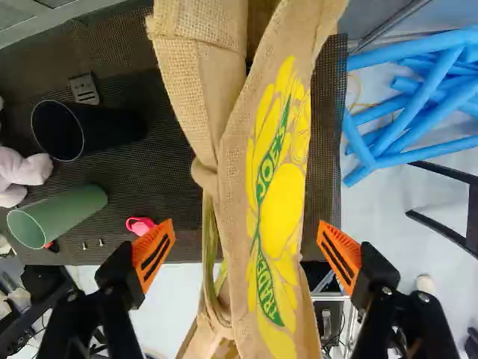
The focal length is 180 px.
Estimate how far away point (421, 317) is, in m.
0.089
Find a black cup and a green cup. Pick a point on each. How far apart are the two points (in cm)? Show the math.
Black cup: pixel (70, 130), depth: about 30.1 cm
Green cup: pixel (45, 222), depth: about 32.8 cm
Difference in the image plane: about 18.1 cm
Depth difference = 32.8 - 30.1 = 2.7 cm
Straight-line distance = sqrt(difference in the image plane^2 + depth difference^2) = sqrt(18.1^2 + 2.7^2) = 18.3 cm
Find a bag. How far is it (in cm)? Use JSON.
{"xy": [246, 126], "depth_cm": 12.8}
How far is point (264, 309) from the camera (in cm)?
22.7
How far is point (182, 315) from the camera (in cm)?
158.3
